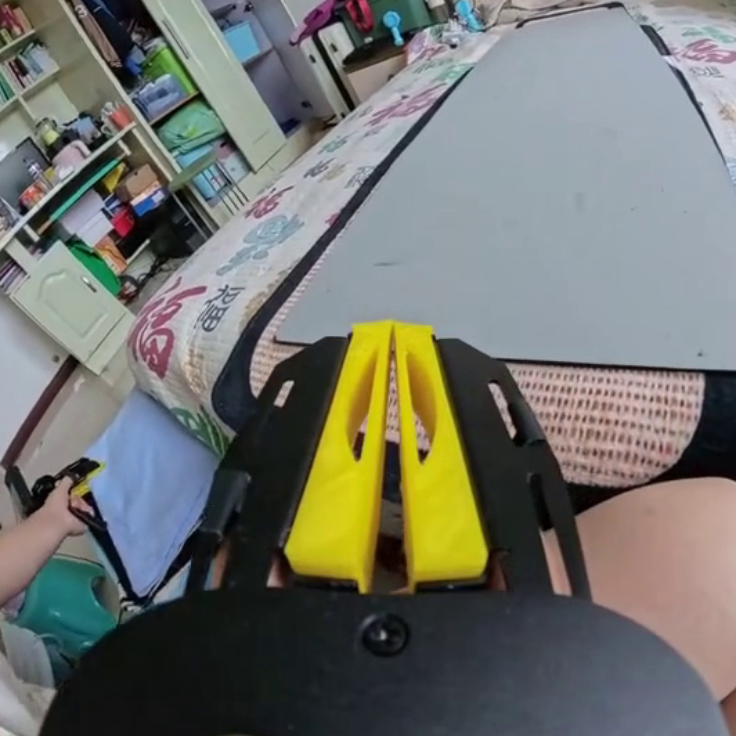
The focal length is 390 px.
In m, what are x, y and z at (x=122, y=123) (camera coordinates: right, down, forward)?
(-3.296, -3.114, 4.020)

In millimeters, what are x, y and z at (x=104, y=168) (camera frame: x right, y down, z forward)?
(-3604, -2599, 4241)

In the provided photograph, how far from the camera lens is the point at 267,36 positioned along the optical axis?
196.44 inches

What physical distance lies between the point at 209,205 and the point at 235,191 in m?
0.46

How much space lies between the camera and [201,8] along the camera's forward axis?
13.208 ft

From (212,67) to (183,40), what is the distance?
601mm

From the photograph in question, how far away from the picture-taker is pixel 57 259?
393.7 centimetres

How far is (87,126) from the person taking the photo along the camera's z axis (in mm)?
4038

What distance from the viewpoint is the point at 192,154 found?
4.93 meters

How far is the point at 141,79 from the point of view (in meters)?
4.22

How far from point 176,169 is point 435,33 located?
3716mm

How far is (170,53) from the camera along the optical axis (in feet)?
13.44

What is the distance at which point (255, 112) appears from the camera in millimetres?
5198

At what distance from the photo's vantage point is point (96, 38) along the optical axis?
3.26m

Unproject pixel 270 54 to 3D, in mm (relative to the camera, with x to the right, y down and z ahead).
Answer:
(-1697, -5081, 5142)
